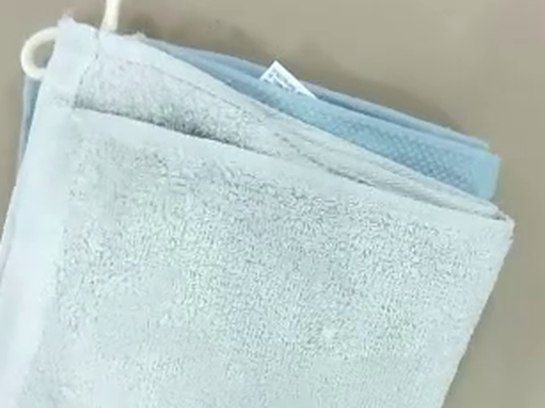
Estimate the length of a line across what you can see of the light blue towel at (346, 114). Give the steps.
Physical size ≈ 12.9 cm
Edge pixels: (175, 44), (495, 175)
Size in the image = √((495 − 175)² + (175 − 44)²) = 346 px
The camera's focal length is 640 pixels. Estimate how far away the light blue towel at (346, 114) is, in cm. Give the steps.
Distance = focal length × physical size / size in the image = 640 × 12.9 / 346 = 23.9 cm
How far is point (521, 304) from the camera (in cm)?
26.6
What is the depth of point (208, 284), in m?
0.22
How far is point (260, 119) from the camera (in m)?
0.21
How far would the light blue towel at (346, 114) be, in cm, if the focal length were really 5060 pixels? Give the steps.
Distance = focal length × physical size / size in the image = 5060 × 12.9 / 346 = 188.7 cm
